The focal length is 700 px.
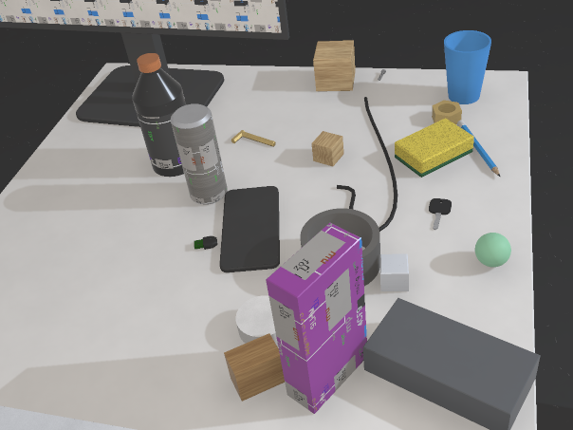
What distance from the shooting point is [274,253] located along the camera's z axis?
2.831 feet

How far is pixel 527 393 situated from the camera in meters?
0.689

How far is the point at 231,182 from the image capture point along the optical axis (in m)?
0.991

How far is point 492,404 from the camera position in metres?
0.643

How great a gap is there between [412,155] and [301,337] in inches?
16.13

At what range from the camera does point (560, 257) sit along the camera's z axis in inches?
80.89

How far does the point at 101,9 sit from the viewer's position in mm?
1090

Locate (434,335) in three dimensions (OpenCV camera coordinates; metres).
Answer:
(0.148, 0.121, 0.707)

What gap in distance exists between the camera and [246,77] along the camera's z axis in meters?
1.205

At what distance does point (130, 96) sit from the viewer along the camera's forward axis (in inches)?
46.53

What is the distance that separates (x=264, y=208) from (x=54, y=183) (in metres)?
0.336

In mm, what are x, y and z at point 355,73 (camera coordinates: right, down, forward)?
(115, -236, 1174)

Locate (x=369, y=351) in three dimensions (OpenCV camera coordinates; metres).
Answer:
(0.083, 0.136, 0.704)

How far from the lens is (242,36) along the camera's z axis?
3.438 ft

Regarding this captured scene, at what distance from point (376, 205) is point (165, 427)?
0.394 metres

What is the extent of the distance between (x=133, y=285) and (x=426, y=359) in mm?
372
